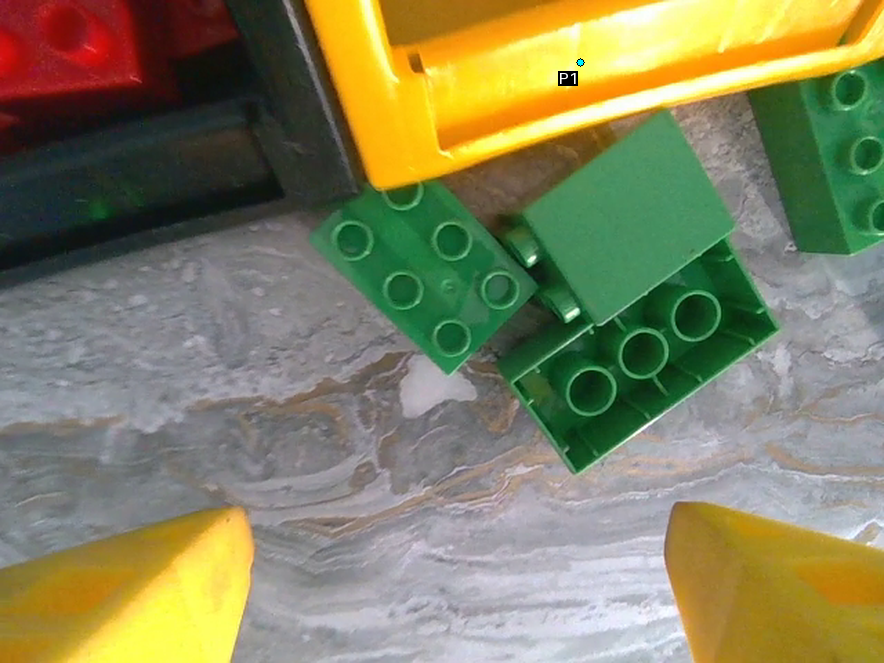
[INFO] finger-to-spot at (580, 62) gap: 0.090 m
